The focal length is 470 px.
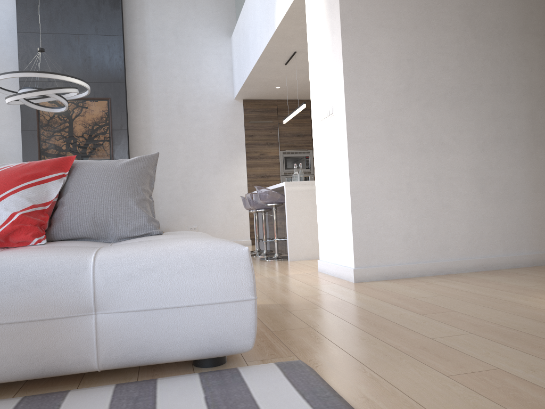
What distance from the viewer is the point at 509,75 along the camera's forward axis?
3.66m

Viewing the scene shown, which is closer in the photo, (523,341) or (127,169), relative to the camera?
(523,341)

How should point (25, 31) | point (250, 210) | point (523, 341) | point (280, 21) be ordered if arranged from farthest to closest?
point (25, 31)
point (250, 210)
point (280, 21)
point (523, 341)

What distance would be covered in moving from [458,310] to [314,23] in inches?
104

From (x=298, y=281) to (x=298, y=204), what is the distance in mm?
1686

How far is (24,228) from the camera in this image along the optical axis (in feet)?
6.28

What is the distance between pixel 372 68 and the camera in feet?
11.1

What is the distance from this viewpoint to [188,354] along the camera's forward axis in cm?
151

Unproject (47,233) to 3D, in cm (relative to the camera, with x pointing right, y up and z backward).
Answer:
(-97, -13, -204)

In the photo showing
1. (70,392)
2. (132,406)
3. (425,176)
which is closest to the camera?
(132,406)

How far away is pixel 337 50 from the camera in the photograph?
3434 millimetres

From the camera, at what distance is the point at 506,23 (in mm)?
3668

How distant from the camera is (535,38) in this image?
3.72m

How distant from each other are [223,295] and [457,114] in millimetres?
2726

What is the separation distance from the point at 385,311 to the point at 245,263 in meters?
1.06

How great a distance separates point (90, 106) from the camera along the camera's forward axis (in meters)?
7.18

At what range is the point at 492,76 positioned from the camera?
11.9 ft

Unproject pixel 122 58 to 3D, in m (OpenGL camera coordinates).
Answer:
(-2.33, 2.26, -7.33)

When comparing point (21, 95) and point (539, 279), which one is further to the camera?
point (21, 95)

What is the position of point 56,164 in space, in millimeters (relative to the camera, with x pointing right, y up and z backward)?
(-978, 182, -2134)

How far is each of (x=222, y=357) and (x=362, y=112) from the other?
7.40 ft

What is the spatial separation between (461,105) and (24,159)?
20.1 ft

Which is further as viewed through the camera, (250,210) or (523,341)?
(250,210)
